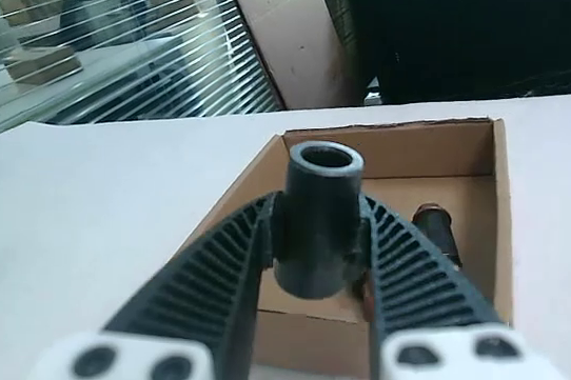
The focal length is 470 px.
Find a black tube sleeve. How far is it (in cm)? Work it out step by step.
Position in the image: (321, 245)
Opposite edges: (311, 298), (328, 142)
Apparent size = sqrt((328 - 311)^2 + (298 - 142)^2) = 157 px
Real size ≈ 4.2 cm
Distance = focal length * real size / apparent size = 470 * 4.2 / 157 = 12.6 cm
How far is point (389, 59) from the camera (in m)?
0.682
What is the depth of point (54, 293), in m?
0.318
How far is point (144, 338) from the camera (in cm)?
7.7
